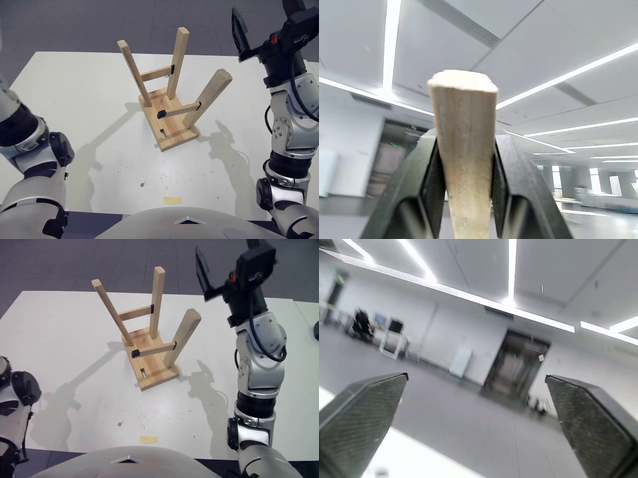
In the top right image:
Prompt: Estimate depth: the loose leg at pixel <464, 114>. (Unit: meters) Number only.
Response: 0.059

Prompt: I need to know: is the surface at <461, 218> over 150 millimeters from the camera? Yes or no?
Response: no

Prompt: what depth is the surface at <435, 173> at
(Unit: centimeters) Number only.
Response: 6.3

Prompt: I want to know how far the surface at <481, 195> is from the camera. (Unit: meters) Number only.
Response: 0.077

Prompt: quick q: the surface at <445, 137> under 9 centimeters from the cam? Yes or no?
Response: yes

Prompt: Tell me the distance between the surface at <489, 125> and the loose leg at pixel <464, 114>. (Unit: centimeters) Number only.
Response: 1.1

